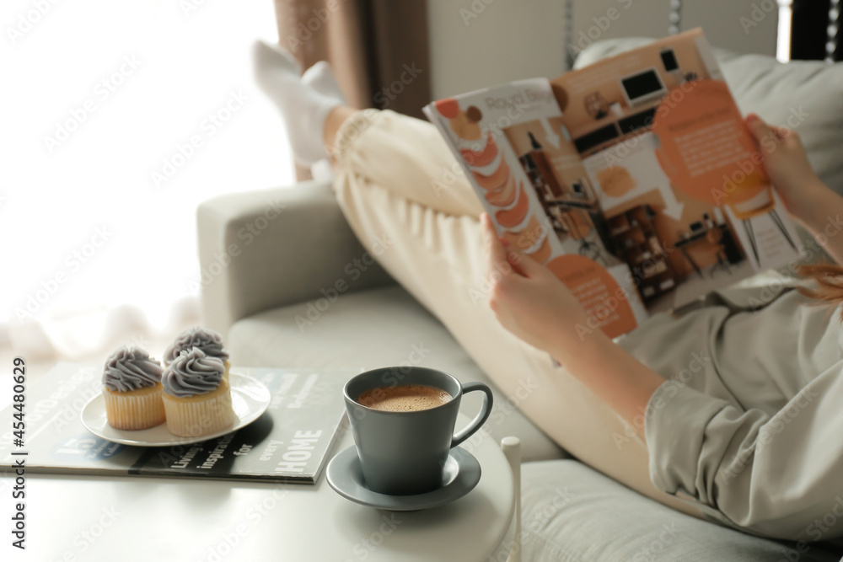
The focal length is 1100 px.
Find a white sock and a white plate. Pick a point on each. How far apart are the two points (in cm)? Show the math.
White sock: pixel (293, 100), depth ≈ 187.1 cm
White plate: pixel (159, 436), depth ≈ 103.1 cm
Difference in the image plane ≈ 45.3 cm
Depth difference = 187.1 - 103.1 = 84.0 cm
Distance = √(difference in the image plane² + depth difference²) = √(45.3² + 84.0²) = 95.4 cm
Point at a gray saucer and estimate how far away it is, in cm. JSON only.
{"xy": [361, 494], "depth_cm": 93.6}
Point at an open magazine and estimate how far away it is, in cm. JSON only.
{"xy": [624, 179], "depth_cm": 126.0}
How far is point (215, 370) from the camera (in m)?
1.035
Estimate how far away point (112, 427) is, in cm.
104.2
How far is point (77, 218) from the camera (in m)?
2.290
